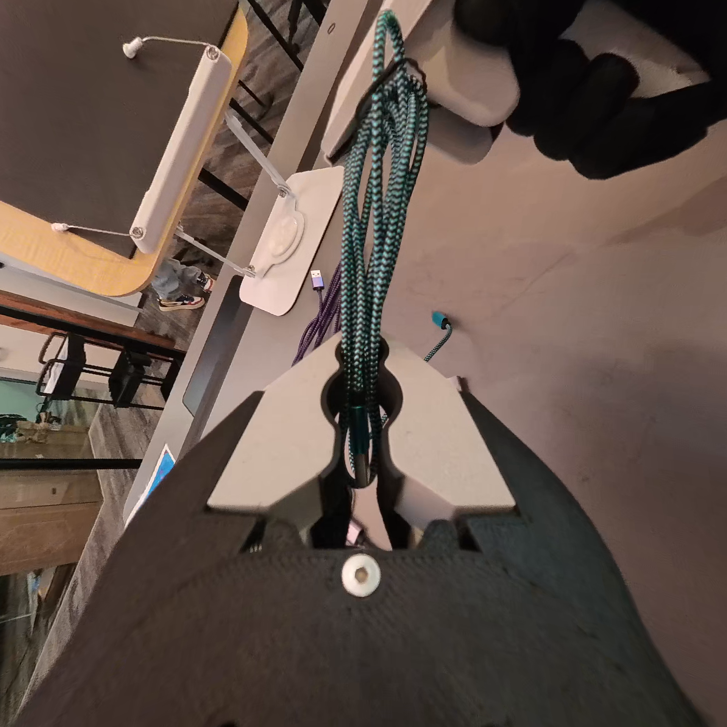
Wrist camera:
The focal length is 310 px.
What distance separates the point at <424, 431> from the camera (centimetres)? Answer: 8.0 cm
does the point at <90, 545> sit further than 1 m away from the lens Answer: Yep
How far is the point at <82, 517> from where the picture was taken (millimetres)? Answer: 2525 mm
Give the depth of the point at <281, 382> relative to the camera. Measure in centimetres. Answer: 9.8 cm
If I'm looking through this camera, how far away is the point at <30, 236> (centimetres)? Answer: 31.7 cm
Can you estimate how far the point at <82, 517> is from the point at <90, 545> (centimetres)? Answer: 26.7 cm
